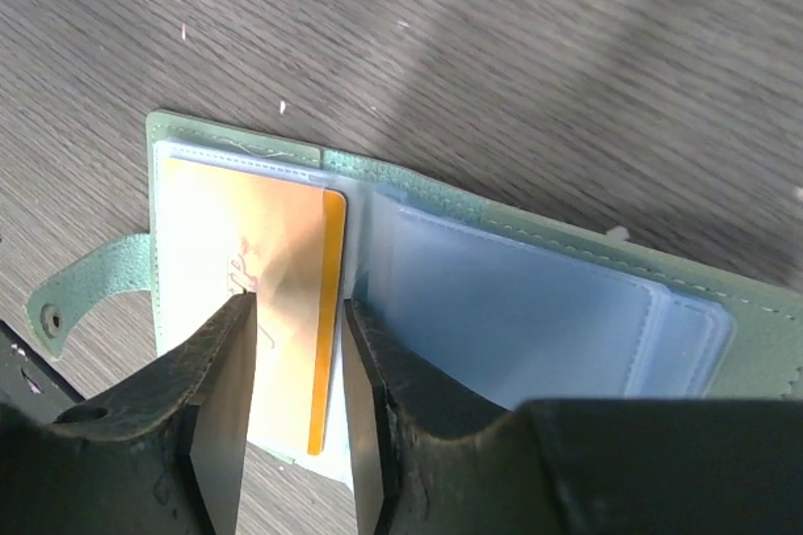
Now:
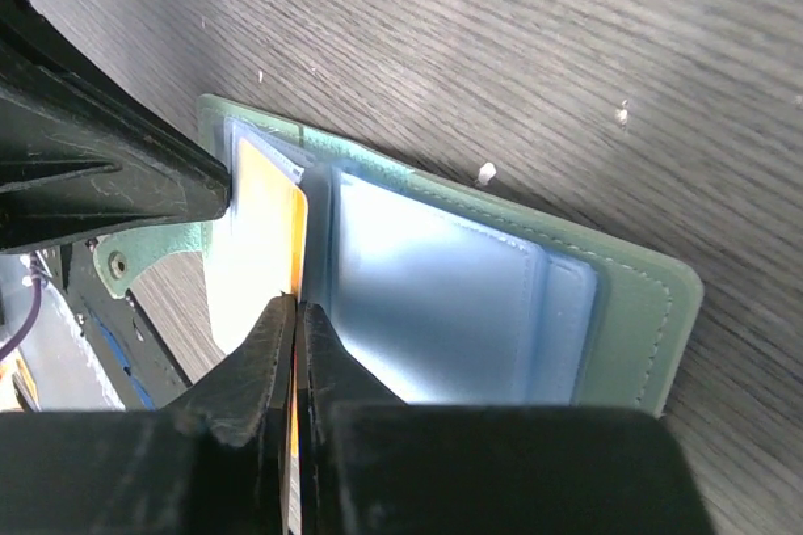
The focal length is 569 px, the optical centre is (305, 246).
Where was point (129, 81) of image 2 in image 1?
[31, 90]
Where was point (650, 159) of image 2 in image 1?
out of view
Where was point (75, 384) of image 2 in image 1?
out of view
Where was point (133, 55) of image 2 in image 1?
[42, 59]
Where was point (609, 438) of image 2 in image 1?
on the gripper
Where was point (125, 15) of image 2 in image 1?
[29, 6]
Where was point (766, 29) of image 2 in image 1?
out of view
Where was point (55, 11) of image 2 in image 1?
out of view
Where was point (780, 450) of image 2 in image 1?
out of view
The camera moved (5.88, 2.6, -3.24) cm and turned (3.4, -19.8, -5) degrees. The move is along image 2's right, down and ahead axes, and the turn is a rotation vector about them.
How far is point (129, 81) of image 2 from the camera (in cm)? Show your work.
Match in image 1: (31, 90)
Lens distortion: small
Without the rotation = (31, 90) rotated by (-3.4, 19.8, 5) degrees = (259, 126)
Shift in x = 259 - 129 = 130 px
Pixels from centre = 259 - 305 = -46 px
Depth = (focal length * move right - pixels from centre * move ahead) / shift = (569 * 5.88 - (-46) * (-3.24)) / 130 = (3345.72 - 149.04) / 130 = 3196.68 / 130 = 24.6 cm
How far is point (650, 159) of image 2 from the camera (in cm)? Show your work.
Match in image 1: out of view, so can't triangulate
Estimated depth: about 9.2 cm
